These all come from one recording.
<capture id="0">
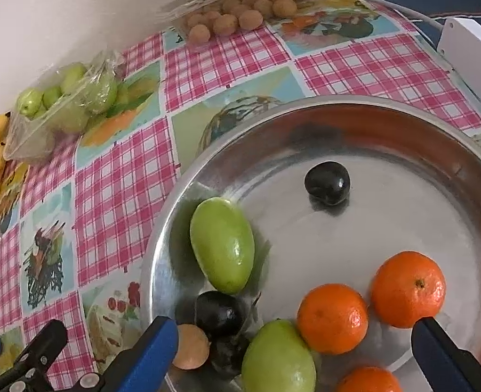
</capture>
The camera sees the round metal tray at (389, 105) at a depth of six inches.
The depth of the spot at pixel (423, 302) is four inches.
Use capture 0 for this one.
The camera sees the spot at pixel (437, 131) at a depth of six inches.
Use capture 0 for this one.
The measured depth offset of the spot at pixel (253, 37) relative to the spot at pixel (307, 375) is six inches.
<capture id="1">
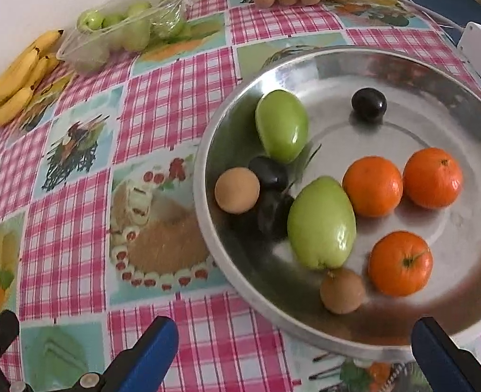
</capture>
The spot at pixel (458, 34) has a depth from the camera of ten inches.
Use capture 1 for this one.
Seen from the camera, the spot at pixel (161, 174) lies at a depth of nine inches.
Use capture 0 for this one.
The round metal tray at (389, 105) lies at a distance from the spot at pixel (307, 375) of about six inches.
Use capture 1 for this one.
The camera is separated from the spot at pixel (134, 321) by seven inches.
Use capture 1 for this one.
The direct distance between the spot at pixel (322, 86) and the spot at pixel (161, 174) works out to six inches.
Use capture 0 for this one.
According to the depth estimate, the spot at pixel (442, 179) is six inches from the camera.
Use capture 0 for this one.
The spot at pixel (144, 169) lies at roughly nine inches from the camera.
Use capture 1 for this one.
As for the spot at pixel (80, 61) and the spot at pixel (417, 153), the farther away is the spot at pixel (80, 61).
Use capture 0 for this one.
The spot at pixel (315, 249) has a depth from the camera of seven inches.
